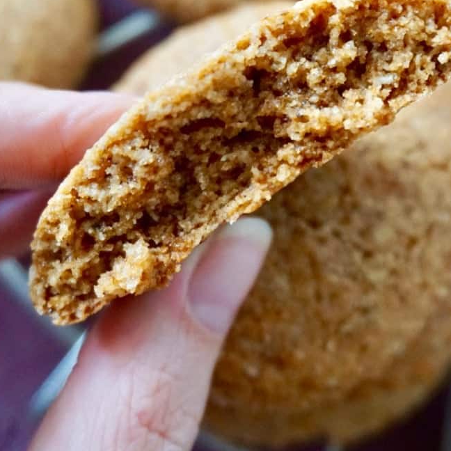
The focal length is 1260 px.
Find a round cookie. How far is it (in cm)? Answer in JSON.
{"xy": [352, 271], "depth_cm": 19.4}
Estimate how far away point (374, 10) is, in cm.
15.1
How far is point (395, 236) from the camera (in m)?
0.195
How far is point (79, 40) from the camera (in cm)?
25.6
